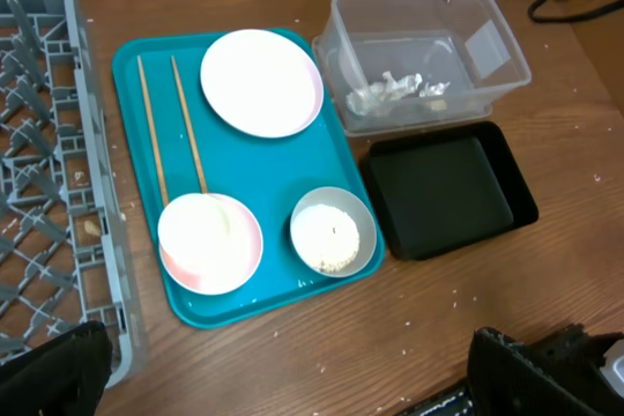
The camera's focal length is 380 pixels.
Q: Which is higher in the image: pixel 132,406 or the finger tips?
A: the finger tips
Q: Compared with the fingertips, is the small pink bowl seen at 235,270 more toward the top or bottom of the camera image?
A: top
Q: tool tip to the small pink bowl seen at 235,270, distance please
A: approx 35.5 cm
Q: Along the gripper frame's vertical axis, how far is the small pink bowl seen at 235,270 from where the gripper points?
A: down by 18.8 cm
